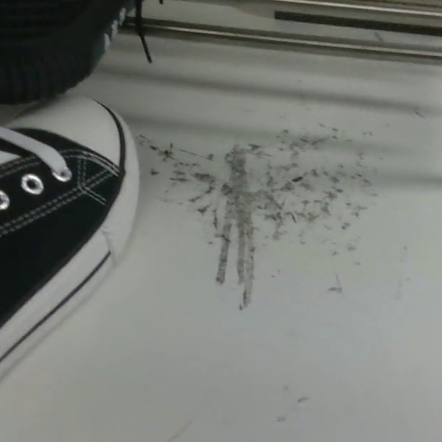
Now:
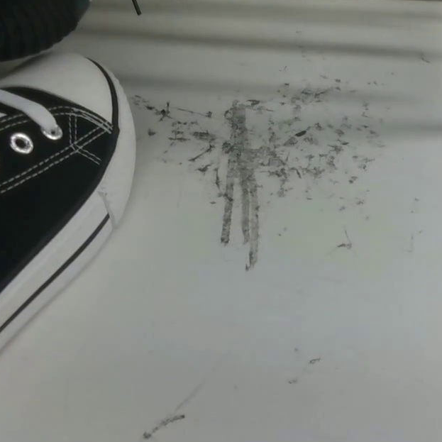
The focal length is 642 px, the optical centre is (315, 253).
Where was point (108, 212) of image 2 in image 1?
[110, 250]
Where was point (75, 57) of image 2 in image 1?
[87, 101]
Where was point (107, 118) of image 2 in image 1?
[115, 161]
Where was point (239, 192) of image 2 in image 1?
[236, 234]
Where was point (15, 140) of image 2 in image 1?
[26, 181]
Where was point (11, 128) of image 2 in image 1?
[23, 170]
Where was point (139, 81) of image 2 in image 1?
[145, 121]
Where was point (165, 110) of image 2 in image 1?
[168, 151]
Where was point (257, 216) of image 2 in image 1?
[252, 258]
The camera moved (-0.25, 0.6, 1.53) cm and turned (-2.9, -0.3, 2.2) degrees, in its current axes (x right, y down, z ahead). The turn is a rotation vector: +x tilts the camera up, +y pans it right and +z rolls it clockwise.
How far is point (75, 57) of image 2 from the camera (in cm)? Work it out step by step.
Match in image 1: (87, 101)
Lens distortion: small
Corrected for the turn = (87, 101) rotated by (2.9, 0.3, -2.2) degrees = (81, 76)
Parallax in y = 76 - 57 = 19 px
Pixels from centre = 76 - 253 = -177 px
Depth = (focal length * move down - pixels from centre * move ahead) / parallax = (642 * 0.6 - (-177) * 1.53) / 19 = (385.2 - (-270.81)) / 19 = 656.01 / 19 = 34.5 cm
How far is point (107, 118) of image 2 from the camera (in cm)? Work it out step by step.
Match in image 1: (115, 161)
Lens distortion: small
Corrected for the turn = (115, 161) rotated by (2.9, 0.3, -2.2) degrees = (113, 136)
Parallax in y = 136 - 118 = 18 px
Pixels from centre = 136 - 253 = -117 px
Depth = (focal length * move down - pixels from centre * move ahead) / parallax = (642 * 0.6 - (-117) * 1.53) / 18 = (385.2 - (-179.01)) / 18 = 564.21 / 18 = 31.3 cm
